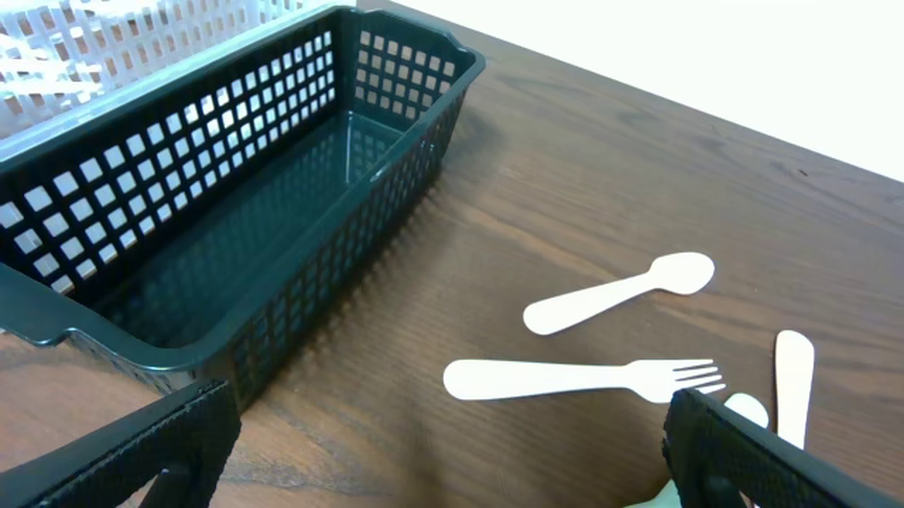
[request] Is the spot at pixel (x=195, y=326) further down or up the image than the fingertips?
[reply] up
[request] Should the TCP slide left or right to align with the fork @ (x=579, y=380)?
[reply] right
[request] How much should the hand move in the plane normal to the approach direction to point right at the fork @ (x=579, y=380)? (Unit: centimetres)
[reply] 7.4 cm to the right, 10.4 cm down
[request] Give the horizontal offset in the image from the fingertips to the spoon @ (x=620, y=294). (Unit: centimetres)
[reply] 11.7 cm to the right
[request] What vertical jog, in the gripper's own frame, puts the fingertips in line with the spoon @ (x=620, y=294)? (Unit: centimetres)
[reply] 8.5 cm down
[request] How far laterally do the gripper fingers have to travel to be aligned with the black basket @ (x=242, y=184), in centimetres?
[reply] 14.1 cm to the left
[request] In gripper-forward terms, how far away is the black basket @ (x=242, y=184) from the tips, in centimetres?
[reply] 22.9 cm
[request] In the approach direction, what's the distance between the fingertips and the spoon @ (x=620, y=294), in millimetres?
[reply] 201 mm
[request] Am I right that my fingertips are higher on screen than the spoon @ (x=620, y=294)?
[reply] no
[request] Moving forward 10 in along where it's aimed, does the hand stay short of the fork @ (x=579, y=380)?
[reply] no
